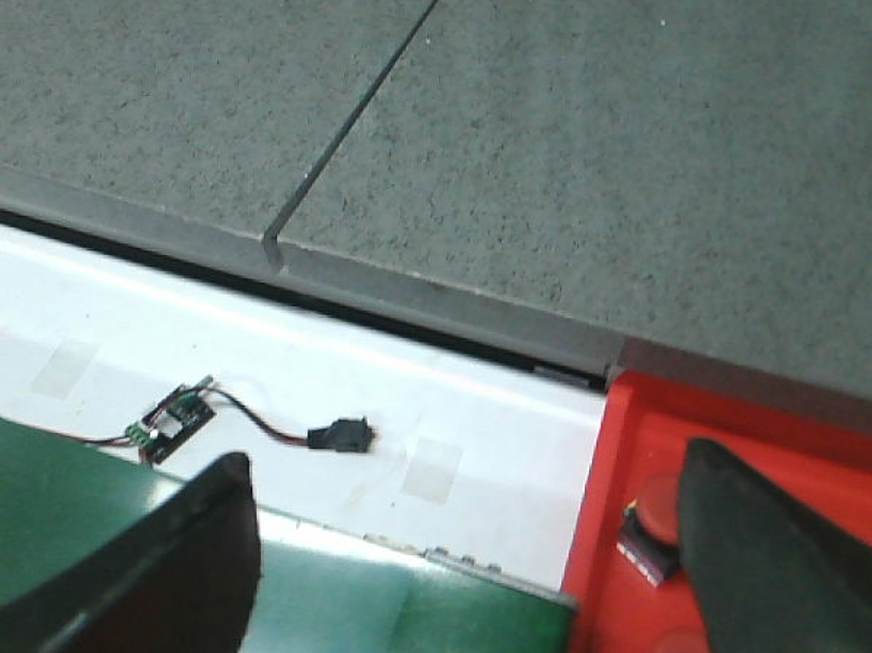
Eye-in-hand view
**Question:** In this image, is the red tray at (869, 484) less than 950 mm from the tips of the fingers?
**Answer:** yes

